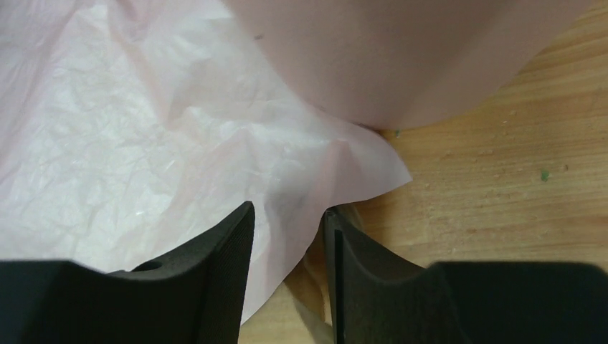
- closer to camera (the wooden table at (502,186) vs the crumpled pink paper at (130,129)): The wooden table
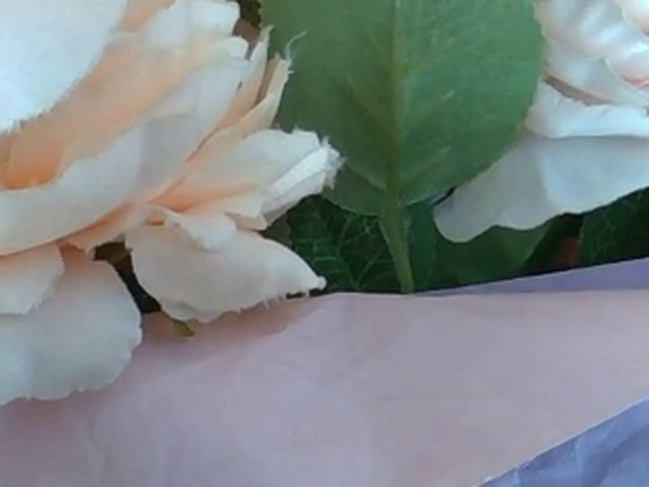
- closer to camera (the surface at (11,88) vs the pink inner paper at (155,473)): The surface at (11,88)
